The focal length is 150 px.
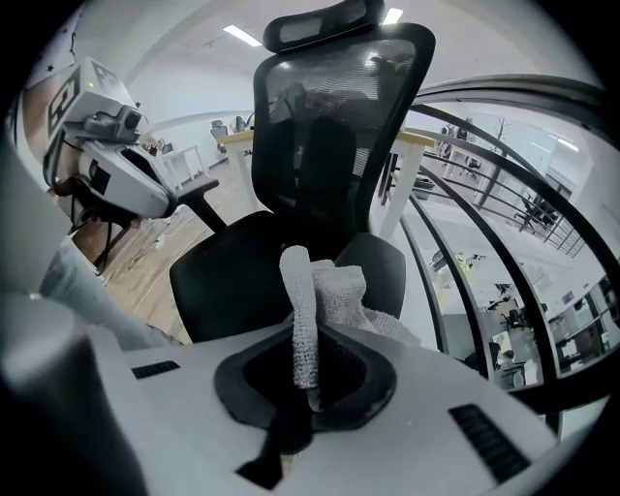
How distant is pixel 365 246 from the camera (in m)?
0.174

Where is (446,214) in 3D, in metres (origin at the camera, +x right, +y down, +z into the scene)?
(1.410, -0.376, 1.191)

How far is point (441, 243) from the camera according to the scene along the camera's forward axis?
1.501ft

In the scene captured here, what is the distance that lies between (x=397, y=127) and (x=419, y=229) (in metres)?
1.412

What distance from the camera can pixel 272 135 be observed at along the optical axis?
362mm

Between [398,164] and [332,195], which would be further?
[398,164]

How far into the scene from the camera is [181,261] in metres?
0.393

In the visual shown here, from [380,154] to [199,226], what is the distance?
1774 mm

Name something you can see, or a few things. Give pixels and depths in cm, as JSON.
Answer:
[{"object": "cloth", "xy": [329, 292], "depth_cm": 11.5}]

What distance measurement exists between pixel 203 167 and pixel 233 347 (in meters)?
3.898

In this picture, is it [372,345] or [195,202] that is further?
[195,202]

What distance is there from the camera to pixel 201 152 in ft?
8.899

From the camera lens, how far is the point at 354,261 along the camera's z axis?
0.523 feet

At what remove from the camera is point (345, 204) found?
0.328 m

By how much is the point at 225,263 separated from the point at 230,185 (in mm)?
2327

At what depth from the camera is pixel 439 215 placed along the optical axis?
1173mm

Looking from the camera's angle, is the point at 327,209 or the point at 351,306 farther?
the point at 327,209

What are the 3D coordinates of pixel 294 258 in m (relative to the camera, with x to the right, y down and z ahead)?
(-0.014, 0.007, 0.119)
